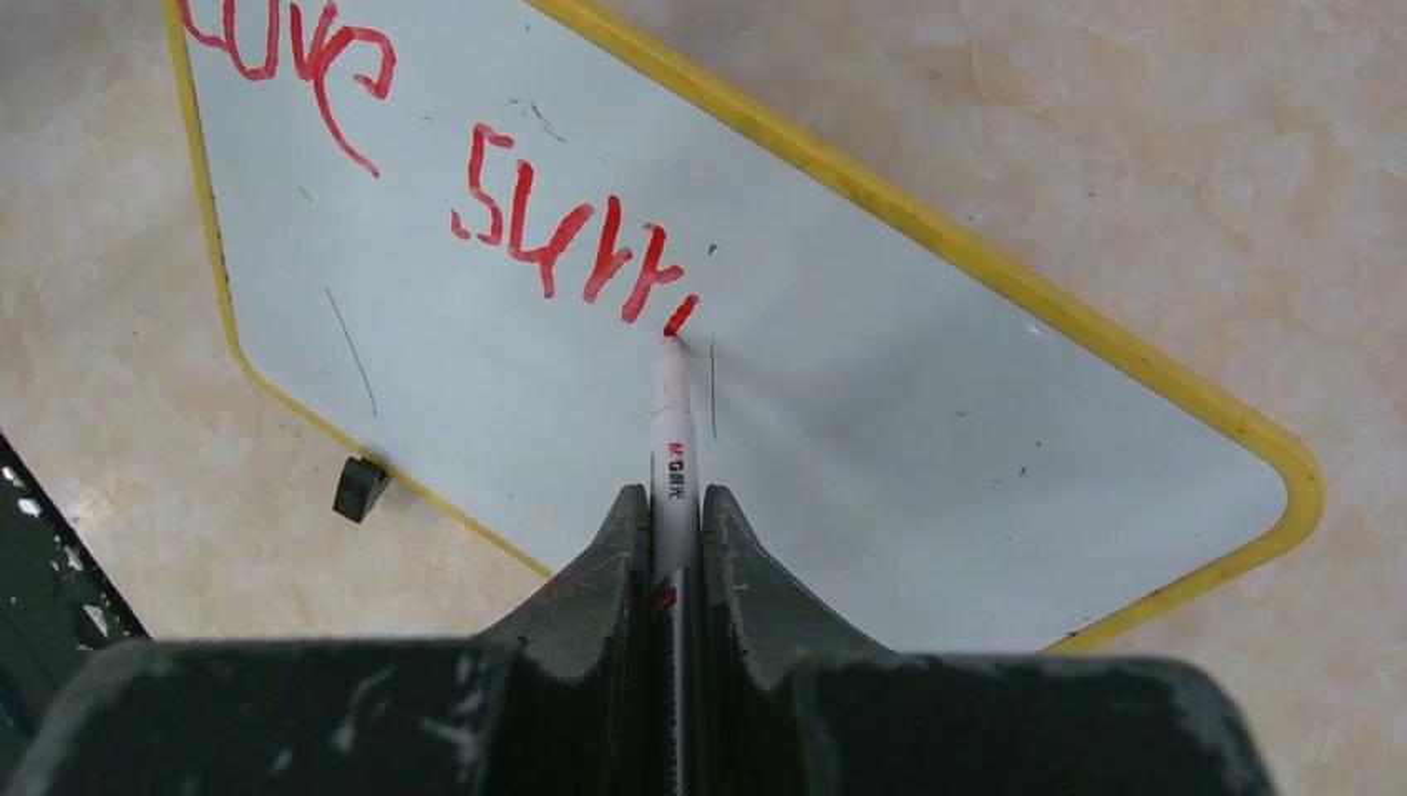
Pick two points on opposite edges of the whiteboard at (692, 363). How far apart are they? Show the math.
Actual size ≈ 30.0 cm
Edge pixels: (175, 49), (1126, 626)
Size in pixels = √((1126 − 175)² + (626 − 49)²) = 1112 px
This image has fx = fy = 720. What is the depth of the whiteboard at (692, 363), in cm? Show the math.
Distance = focal length × actual size / size in pixels = 720 × 30.0 / 1112 = 19.4 cm
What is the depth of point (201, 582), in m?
0.33
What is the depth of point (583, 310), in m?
0.20
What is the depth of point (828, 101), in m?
0.32
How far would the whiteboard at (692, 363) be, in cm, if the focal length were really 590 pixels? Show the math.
Distance = focal length × actual size / size in pixels = 590 × 30.0 / 1112 = 15.9 cm
